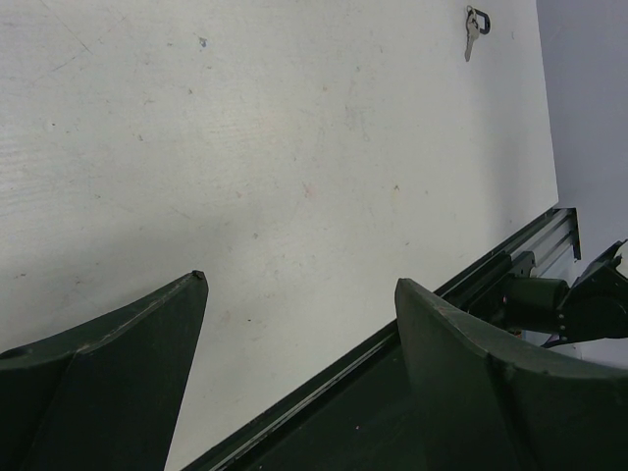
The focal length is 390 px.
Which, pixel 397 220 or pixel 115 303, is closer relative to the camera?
pixel 115 303

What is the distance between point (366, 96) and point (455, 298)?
221 mm

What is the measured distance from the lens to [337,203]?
0.283 metres

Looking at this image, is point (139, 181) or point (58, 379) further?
point (139, 181)

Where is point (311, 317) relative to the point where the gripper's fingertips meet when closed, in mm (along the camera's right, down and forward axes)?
(5, 36, 117)

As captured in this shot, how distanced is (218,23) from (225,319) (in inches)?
6.75

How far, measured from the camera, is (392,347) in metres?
0.331

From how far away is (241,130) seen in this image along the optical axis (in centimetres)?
23.1

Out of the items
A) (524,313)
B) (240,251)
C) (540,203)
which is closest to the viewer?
(240,251)

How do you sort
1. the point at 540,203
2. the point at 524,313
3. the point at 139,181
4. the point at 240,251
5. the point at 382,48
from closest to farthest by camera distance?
the point at 139,181 < the point at 240,251 < the point at 382,48 < the point at 524,313 < the point at 540,203

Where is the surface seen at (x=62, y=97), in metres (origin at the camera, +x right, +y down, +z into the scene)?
(-0.111, -0.063, 0.170)

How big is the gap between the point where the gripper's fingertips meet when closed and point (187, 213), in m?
0.091

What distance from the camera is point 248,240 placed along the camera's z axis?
234mm

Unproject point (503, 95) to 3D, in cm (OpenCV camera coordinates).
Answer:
(24.1, -18.1, 48.0)

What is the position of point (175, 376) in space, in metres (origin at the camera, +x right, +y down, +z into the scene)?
(-0.042, 0.042, 0.119)

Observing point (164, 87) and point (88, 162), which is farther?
point (164, 87)

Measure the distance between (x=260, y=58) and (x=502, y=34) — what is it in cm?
39.3

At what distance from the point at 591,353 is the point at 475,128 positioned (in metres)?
0.520

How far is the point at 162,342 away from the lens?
108 mm

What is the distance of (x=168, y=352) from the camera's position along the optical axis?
11.3 cm

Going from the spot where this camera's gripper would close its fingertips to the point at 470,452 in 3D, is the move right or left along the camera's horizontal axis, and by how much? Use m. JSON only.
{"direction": "right", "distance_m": 0.037}

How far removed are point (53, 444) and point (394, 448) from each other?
31.8cm

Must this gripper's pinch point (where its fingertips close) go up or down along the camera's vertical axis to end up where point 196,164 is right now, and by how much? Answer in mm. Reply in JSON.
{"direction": "up", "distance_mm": 59}

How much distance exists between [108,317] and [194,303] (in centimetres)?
4.0

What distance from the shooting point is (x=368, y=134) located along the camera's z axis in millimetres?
308

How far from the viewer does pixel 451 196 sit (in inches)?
15.46

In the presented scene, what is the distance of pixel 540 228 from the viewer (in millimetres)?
569
